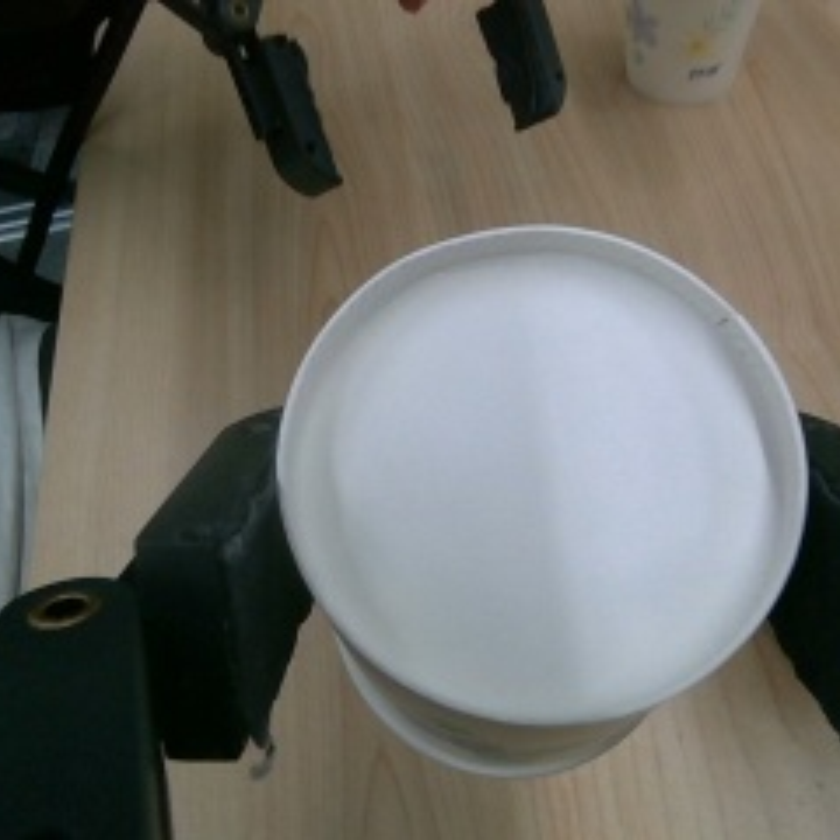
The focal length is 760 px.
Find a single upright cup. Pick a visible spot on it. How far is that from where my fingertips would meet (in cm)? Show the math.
Where the fingertips would meet: pixel (524, 463), depth ≈ 11.2 cm
Single upright cup: pixel (691, 43), depth ≈ 33.7 cm
Forward = object depth − fingertip depth = 33.7 − 11.2 = 22.5 cm
Right of the fingertips ≈ 9.2 cm
Down from the fingertips ≈ -17.4 cm
Straight-line distance = √(forward² + right² + down²) = √(22.5² + 9.2² + (-17.4)²) = 29.9 cm
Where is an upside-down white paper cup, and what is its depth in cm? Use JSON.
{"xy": [537, 474], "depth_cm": 8.2}
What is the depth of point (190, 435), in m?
0.308
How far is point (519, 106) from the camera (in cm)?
25.1
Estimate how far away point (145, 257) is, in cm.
35.8
